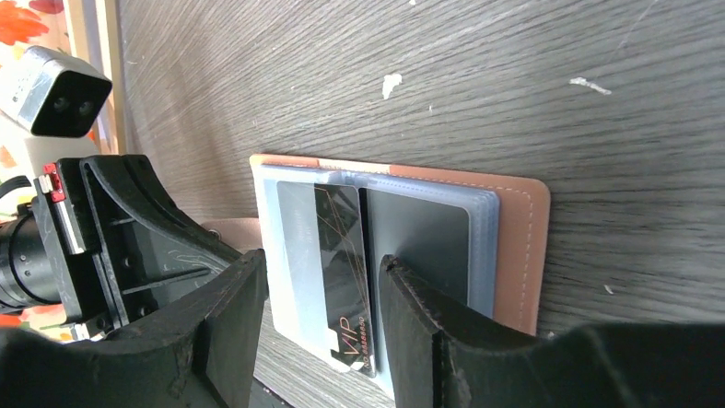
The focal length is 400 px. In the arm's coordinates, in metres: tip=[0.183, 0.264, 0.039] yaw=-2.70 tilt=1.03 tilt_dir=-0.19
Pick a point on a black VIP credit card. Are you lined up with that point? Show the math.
Black VIP credit card: at (341, 238)
Spot straight below the gripper: (357, 251)
Error right in the picture: about -0.010 m
Error up in the picture: about 0.002 m
Picture right, in the arm's axes = (cos(yaw), sin(yaw)) = (cos(-2.70), sin(-2.70)) = (-0.904, -0.427)
Picture up, in the arm's axes = (-sin(yaw), cos(yaw)) = (0.427, -0.904)
Move = error right * picture right + error up * picture up = -0.010 * (-0.904, -0.427) + 0.002 * (0.427, -0.904) = (0.010, 0.002) m
New position = tip + move = (0.183, 0.264) + (0.010, 0.002) = (0.193, 0.266) m
Distance to move = sqrt(0.010^2 + 0.002^2) = 0.010 m
Lined up (within 0.02 m)? 0.010 < 0.02, so yes
